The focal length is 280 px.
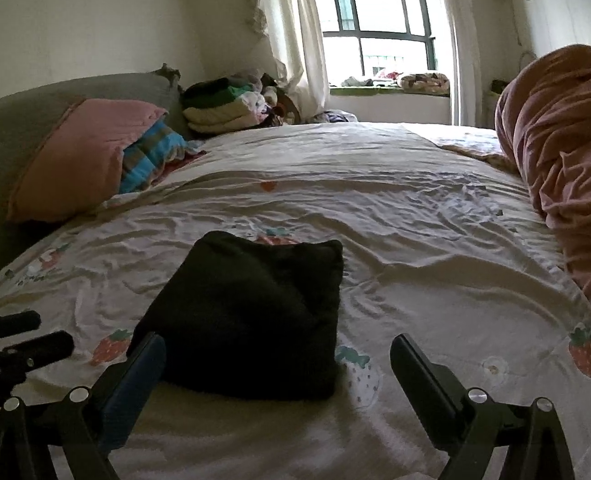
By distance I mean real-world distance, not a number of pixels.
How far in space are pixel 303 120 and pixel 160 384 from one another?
2475 mm

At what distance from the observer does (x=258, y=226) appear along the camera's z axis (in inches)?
20.45

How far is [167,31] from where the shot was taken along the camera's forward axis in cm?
172.3

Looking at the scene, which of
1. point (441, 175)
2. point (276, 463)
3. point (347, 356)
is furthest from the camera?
point (441, 175)

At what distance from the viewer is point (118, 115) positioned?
0.819 meters

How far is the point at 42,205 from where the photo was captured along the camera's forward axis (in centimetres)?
59.9

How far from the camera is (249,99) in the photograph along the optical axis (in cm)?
171.2

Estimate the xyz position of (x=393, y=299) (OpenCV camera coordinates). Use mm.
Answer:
(117, 69, 312)

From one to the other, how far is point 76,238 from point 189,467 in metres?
0.686

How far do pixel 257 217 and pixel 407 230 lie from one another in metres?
0.285

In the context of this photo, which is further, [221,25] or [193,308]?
[221,25]

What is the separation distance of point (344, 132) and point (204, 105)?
1.014m

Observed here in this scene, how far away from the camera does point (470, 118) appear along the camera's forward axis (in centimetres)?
220.0

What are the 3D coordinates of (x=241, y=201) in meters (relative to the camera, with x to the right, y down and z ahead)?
(-0.121, -0.087, 0.617)

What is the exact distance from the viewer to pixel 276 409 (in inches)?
8.00

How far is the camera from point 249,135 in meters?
1.491

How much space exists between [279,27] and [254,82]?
0.826 meters

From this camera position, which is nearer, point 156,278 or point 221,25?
point 156,278

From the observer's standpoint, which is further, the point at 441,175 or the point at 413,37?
the point at 413,37

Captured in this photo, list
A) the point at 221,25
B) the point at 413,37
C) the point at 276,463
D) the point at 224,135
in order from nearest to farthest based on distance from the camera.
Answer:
the point at 276,463, the point at 224,135, the point at 221,25, the point at 413,37

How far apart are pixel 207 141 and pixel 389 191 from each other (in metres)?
1.330

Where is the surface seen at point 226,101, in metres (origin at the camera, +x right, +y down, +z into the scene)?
(-0.447, -0.932, 1.661)

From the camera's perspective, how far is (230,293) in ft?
0.888
